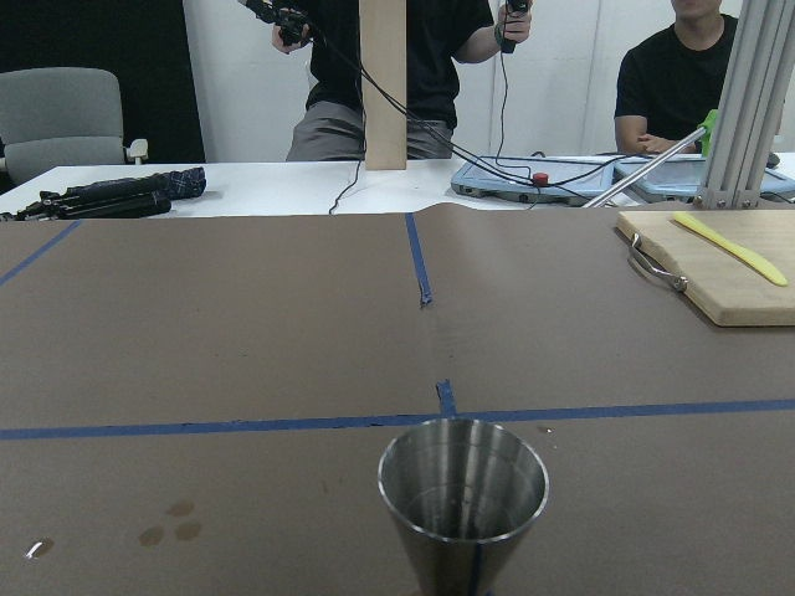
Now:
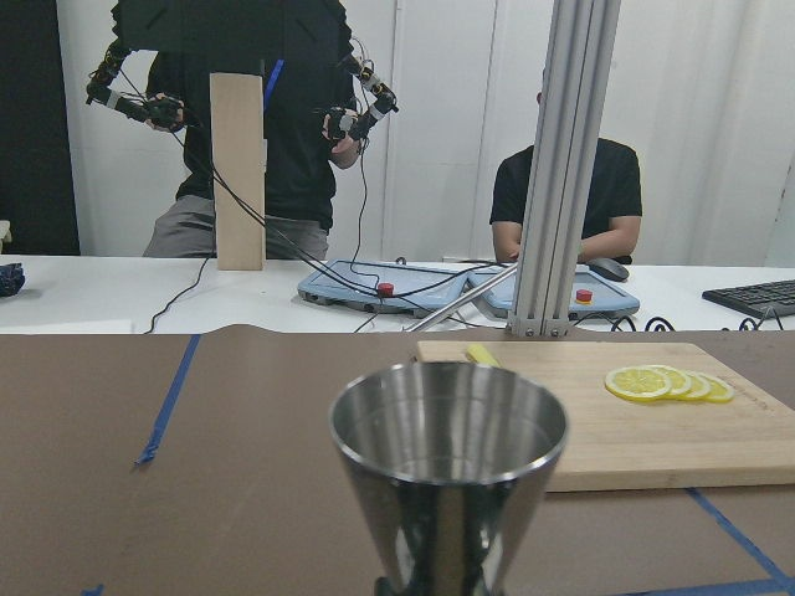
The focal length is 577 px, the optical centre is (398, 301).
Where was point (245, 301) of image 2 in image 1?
[403, 195]
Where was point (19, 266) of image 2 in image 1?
[201, 170]
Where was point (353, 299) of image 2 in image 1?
[508, 190]
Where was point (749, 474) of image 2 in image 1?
out of view
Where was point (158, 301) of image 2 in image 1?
[327, 197]
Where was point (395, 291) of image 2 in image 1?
[550, 180]
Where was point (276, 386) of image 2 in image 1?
[502, 250]
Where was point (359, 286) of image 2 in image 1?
[514, 176]
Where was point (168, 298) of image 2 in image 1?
[334, 195]
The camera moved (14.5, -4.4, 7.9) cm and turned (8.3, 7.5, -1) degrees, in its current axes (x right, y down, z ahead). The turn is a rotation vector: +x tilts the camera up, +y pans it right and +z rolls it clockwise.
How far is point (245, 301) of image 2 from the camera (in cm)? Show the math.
Same point in image 1: (403, 195)
Lens distortion: small
With the camera's turn undone = (403, 195) rotated by (-8.3, -7.5, 1) degrees = (329, 279)
Shift in x = 329 − 245 = 84 px
Pixels from centre = 329 − 398 = -69 px
Depth = (focal length × move right − pixels from centre × move ahead) ÷ shift = (577 × 14.5 − (-69) × 7.9) ÷ 84 = (8366.5 − (-545.1)) ÷ 84 = 8911.6 ÷ 84 = 106.1 cm
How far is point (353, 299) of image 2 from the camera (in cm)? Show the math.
Same point in image 1: (508, 190)
Lens distortion: small
With the camera's turn undone = (508, 190) rotated by (-8.3, -7.5, 1) degrees = (431, 277)
Shift in x = 431 − 353 = 78 px
Pixels from centre = 431 − 398 = 33 px
Depth = (focal length × move right − pixels from centre × move ahead) ÷ shift = (577 × 14.5 − 33 × 7.9) ÷ 78 = (8366.5 − 260.7) ÷ 78 = 8105.8 ÷ 78 = 103.9 cm
